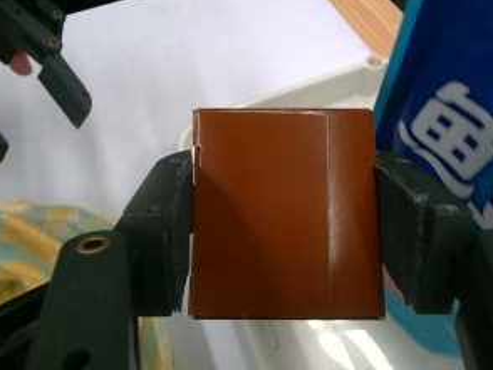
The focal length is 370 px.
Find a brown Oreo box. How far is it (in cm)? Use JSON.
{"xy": [287, 265], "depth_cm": 9.1}
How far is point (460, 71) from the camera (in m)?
0.137
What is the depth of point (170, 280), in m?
0.074
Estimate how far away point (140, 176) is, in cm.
31.3
